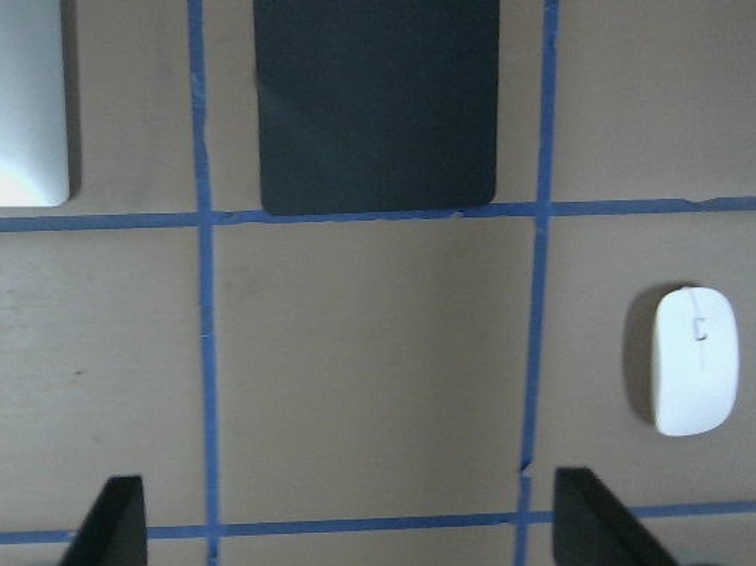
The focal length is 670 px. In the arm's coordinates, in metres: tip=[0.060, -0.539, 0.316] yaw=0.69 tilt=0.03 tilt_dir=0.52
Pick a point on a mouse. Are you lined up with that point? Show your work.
Mouse: at (695, 346)
Spot straight below the gripper: (297, 272)
Error right in the picture ≈ 0.282 m
Error up in the picture ≈ -0.058 m
Picture right, in the arm's axes = (cos(yaw), sin(yaw)) = (cos(0.69), sin(0.69)) = (0.771, 0.637)
Picture up, in the arm's axes = (-sin(yaw), cos(yaw)) = (-0.637, 0.771)
Move = error right × picture right + error up × picture up = 0.282 × (0.771, 0.637) + (-0.058) × (-0.637, 0.771) = (0.254, 0.135) m
New position = tip + move = (0.060, -0.539) + (0.254, 0.135) = (0.314, -0.404) m
Length of the move = √(0.254² + 0.135²) = 0.288 m
Lined up (within 0.02 m)? 0.288 ≥ 0.02, so no
